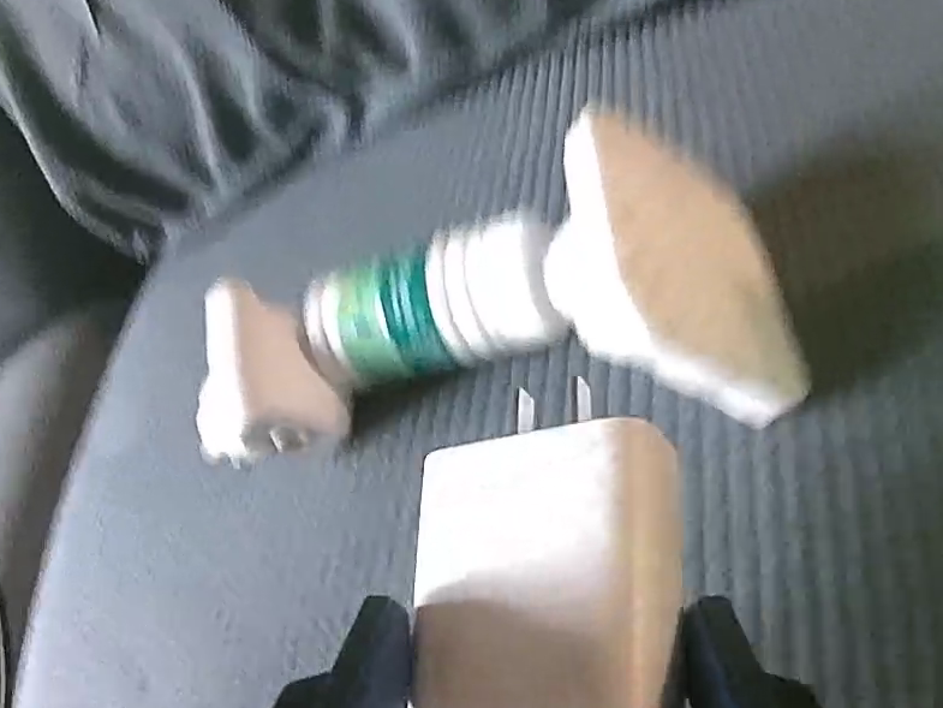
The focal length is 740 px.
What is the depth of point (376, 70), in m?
0.319
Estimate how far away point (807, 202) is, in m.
0.197
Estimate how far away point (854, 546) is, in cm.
14.6
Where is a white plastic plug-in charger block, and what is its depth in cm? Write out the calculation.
Location: (550, 596)
Endpoints: (413, 599), (685, 599)
Size in pixels = 685 − 413 = 272 px
Actual size ≈ 3.9 cm
Depth = focal length × actual size ÷ size in pixels = 740 × 3.9 ÷ 272 = 10.6 cm
